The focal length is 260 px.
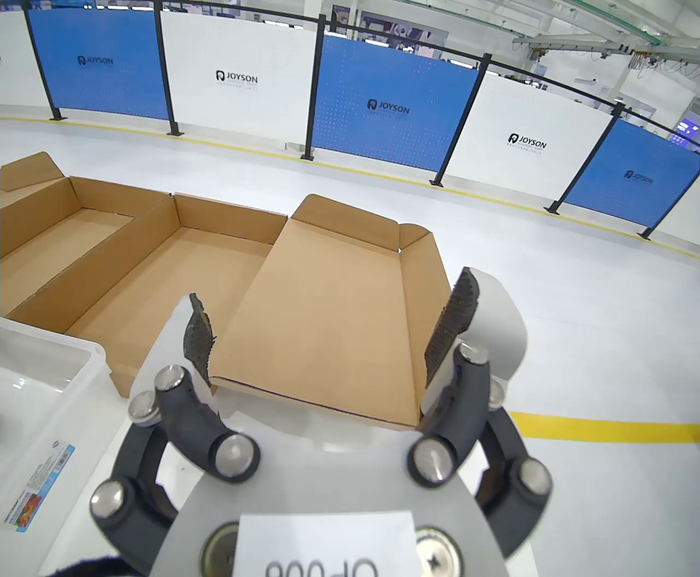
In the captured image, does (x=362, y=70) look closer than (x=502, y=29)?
Yes

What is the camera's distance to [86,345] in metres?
0.205

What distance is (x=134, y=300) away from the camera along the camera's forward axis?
0.353 m

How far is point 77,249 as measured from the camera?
40.9 centimetres

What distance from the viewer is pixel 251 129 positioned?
263.5 centimetres

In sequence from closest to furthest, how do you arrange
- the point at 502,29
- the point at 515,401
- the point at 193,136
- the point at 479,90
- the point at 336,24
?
the point at 515,401 → the point at 336,24 → the point at 479,90 → the point at 193,136 → the point at 502,29

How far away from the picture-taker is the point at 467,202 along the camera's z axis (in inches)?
98.27

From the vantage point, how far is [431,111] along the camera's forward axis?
2.383 meters

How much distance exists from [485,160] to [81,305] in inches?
130.10

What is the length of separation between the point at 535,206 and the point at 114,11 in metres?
4.472

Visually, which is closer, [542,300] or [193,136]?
[542,300]

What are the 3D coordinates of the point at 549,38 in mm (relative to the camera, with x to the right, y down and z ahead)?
(2554, -2870, 2775)

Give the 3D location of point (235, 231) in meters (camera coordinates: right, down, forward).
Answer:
(-0.188, -0.087, 0.487)

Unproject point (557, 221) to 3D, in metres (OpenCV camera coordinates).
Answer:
(2.298, -0.598, 2.583)

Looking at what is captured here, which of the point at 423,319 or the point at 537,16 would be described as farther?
the point at 537,16

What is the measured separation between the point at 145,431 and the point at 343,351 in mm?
225

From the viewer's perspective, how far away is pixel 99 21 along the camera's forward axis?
2.114m

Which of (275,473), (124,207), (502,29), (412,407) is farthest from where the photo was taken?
(502,29)

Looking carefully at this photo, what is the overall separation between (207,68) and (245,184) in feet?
4.392

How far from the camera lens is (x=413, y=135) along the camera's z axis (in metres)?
2.545

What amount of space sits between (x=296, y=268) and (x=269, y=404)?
171mm

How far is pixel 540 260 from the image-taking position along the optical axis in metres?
1.886

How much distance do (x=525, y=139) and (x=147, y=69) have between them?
3747mm
